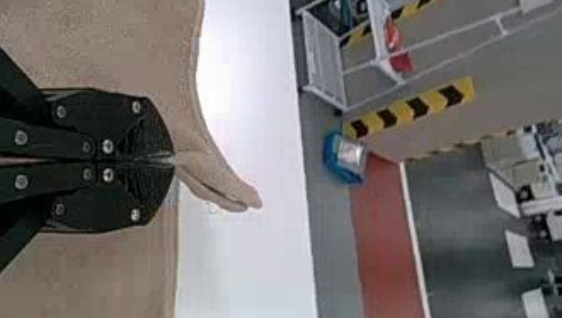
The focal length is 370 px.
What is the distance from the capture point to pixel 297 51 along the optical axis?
2.215 meters

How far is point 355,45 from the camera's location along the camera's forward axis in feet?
7.853

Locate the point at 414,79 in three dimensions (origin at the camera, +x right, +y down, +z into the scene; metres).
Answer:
(0.728, -0.436, 1.978)

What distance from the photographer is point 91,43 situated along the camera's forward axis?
0.943 ft

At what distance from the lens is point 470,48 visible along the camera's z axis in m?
1.881

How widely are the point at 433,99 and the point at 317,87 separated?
63.9cm

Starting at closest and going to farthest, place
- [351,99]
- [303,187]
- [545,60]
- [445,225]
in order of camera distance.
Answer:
[303,187]
[545,60]
[351,99]
[445,225]

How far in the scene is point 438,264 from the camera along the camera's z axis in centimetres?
314.6

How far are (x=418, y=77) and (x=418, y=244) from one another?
4.883 feet

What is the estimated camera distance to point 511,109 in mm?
2052

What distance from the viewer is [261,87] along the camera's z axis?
474mm

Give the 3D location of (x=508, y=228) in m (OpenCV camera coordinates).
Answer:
(3.711, 1.140, 5.848)

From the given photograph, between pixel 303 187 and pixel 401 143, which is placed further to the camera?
pixel 401 143

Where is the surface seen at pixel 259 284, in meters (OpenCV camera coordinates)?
(-0.022, 0.130, 0.381)

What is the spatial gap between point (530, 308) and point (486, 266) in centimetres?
203.5

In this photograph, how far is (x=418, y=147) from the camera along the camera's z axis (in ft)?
8.335

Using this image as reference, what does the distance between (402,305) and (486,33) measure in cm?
175.9

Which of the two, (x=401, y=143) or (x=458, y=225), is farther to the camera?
(x=458, y=225)

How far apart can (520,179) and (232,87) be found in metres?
8.265

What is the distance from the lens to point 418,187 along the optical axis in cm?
326.1

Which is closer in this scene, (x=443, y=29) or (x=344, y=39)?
(x=443, y=29)

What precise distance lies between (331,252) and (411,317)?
3.298 ft

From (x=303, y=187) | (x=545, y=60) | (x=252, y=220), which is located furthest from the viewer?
(x=545, y=60)
